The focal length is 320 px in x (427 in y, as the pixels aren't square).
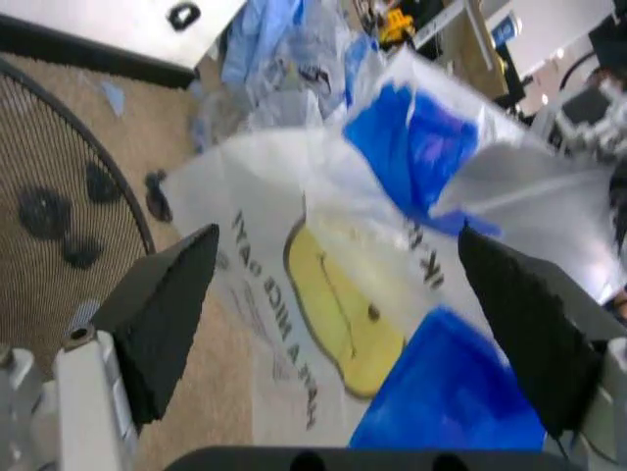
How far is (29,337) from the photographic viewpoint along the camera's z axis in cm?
36.9

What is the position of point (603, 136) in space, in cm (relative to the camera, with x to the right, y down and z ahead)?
(21.0, -5.3, 22.9)

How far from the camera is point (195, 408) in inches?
19.85

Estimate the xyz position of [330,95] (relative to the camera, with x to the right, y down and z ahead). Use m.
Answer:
(0.049, -0.294, 0.891)

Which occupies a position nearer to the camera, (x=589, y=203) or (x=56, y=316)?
(x=589, y=203)

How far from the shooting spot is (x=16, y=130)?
1.393 feet

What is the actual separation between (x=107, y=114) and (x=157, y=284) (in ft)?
1.924

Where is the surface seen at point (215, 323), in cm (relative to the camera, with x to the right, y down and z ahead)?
(-18.4, 12.3, 59.2)

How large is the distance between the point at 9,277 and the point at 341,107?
0.730m

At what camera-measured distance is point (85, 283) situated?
436 millimetres

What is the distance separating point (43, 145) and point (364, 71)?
0.748 m

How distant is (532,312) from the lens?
0.287 ft

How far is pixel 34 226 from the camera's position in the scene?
1.337 ft

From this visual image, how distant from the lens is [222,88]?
881 mm

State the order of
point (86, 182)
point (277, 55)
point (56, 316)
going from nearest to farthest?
point (56, 316) < point (86, 182) < point (277, 55)

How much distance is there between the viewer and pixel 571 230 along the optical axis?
0.601 ft

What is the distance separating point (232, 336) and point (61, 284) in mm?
286

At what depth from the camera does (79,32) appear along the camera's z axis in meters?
0.493

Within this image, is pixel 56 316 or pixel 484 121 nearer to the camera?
pixel 484 121

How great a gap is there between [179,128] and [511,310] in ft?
2.340

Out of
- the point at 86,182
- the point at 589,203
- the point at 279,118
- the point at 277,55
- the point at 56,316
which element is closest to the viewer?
the point at 589,203

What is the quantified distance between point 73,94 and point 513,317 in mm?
641

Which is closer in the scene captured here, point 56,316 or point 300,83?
point 56,316
